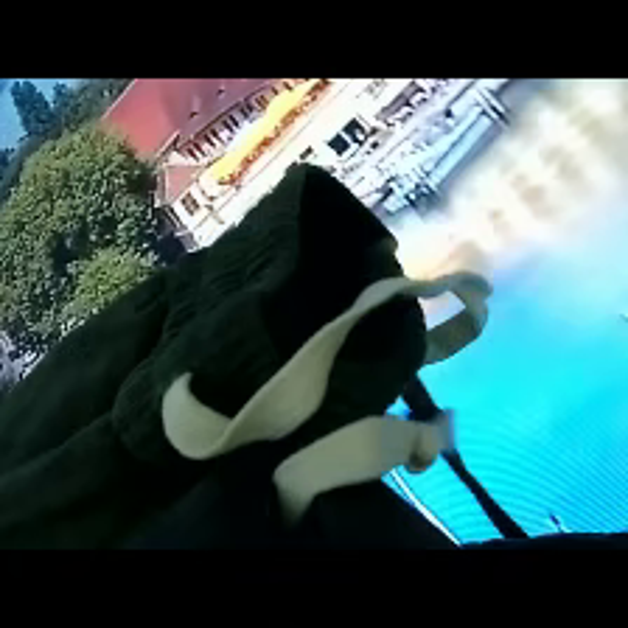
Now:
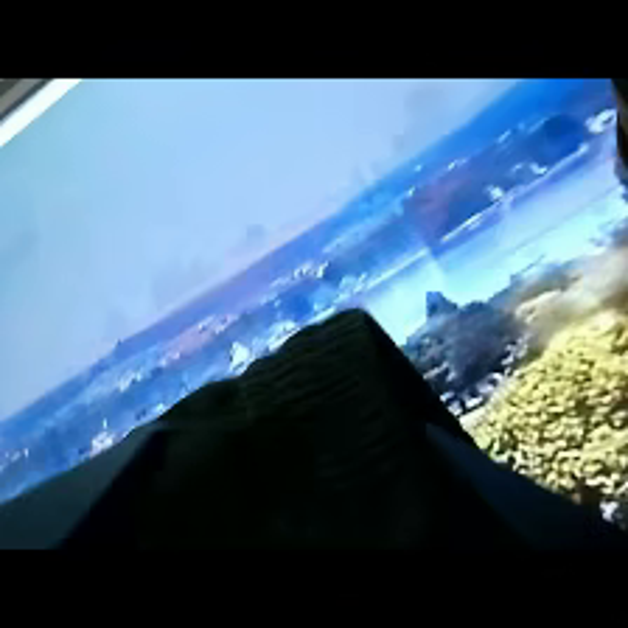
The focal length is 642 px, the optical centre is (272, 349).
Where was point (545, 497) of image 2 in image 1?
on the gripper
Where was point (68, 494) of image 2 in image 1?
on the gripper
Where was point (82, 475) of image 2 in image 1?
on the gripper
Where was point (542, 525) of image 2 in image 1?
on the gripper
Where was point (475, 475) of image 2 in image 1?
on the gripper
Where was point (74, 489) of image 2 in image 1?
on the gripper
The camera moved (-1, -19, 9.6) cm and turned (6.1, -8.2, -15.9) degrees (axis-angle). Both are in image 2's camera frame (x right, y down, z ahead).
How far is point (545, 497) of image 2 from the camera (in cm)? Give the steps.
Same point in image 1: it moves with the camera, so can't triangulate
Estimated depth: about 14.2 cm
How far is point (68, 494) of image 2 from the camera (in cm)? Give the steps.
Same point in image 1: it moves with the camera, so can't triangulate
Estimated depth: about 14.3 cm
